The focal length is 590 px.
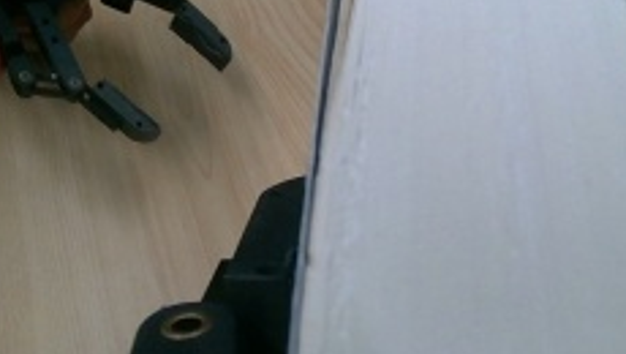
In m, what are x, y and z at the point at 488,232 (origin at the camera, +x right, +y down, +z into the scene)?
(0.021, 0.007, 0.069)

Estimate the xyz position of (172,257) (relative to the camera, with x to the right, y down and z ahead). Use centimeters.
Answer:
(-7.4, 4.3, 32.2)

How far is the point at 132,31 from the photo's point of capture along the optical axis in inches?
17.04

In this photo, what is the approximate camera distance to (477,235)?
0.226 ft

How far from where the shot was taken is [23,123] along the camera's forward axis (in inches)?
15.14

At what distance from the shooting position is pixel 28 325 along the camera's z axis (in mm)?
304

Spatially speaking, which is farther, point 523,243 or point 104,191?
point 104,191

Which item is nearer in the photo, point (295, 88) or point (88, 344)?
point (88, 344)

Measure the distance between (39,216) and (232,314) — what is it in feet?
0.982

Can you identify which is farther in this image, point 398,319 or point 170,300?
point 170,300

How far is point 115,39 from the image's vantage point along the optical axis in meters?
0.429

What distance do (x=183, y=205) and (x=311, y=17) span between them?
17.5 centimetres

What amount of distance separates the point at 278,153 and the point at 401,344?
30.0cm

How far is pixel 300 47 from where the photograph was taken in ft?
1.356

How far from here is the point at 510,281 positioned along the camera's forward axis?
0.213ft

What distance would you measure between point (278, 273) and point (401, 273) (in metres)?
0.022

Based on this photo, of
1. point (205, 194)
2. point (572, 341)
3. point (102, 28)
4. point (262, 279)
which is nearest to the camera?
point (572, 341)

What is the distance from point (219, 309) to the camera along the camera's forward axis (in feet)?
0.260

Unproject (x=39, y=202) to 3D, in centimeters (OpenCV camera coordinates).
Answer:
(-15.4, 1.5, 34.8)

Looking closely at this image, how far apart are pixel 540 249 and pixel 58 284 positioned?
298 millimetres

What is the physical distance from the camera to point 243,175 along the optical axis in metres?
0.351

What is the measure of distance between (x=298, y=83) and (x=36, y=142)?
0.540ft

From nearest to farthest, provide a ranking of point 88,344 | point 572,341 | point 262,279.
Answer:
point 572,341 < point 262,279 < point 88,344
